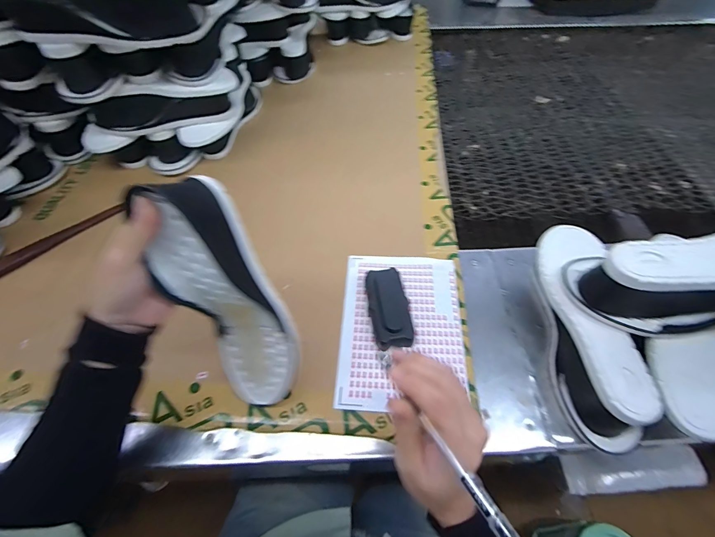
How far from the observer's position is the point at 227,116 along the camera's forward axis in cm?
59.2

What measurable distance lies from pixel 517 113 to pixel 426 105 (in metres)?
0.205

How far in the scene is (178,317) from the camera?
68.3cm

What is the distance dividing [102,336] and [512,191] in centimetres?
62.1

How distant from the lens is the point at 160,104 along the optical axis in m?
0.554

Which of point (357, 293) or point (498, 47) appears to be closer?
point (357, 293)

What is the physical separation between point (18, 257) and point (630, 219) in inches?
38.08

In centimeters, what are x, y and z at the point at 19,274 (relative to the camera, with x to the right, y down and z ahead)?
(-49.2, 1.0, 48.1)

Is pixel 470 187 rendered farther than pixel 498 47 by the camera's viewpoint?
No

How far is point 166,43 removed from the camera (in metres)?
0.458

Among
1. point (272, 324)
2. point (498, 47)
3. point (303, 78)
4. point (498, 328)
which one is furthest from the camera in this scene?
point (498, 47)

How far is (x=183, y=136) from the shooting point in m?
0.581

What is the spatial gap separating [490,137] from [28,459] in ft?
2.656

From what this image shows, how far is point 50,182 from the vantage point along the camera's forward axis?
573 mm

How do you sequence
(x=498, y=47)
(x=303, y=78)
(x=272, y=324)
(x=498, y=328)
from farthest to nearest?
(x=498, y=47), (x=303, y=78), (x=498, y=328), (x=272, y=324)

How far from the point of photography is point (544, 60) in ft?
2.847

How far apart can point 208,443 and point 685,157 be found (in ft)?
3.108

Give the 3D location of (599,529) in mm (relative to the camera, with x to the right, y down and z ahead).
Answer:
(525, 565, 714)

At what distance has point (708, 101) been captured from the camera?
30.19 inches

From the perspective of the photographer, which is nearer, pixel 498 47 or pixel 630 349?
pixel 630 349

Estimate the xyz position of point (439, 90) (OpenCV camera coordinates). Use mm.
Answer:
(193, -420, 779)

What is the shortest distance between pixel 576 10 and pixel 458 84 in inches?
20.67

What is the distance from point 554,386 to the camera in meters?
0.382
